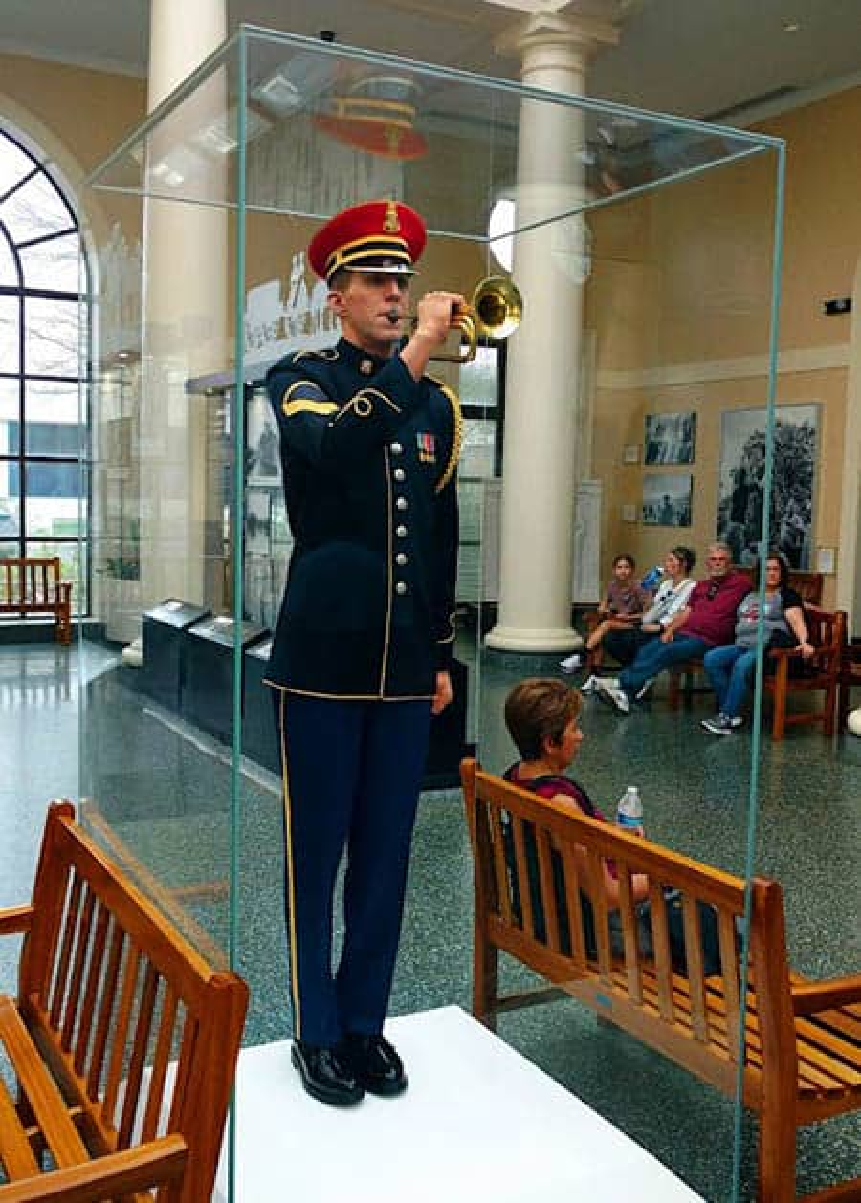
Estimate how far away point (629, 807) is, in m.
2.936
